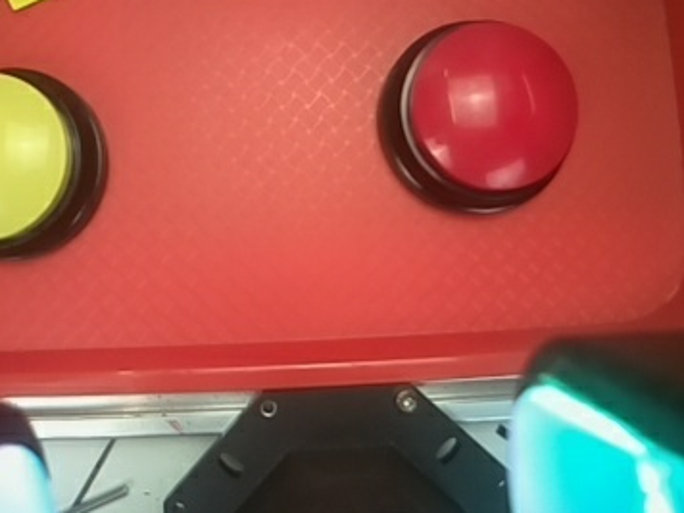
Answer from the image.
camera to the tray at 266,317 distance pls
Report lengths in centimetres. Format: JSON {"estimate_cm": 29.6}
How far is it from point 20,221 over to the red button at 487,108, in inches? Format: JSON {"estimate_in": 8.1}
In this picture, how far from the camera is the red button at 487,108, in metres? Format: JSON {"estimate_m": 0.274}
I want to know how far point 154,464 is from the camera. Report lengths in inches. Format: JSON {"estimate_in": 11.5}
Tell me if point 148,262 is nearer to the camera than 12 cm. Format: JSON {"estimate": false}
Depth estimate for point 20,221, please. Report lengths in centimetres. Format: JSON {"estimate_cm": 26.0}
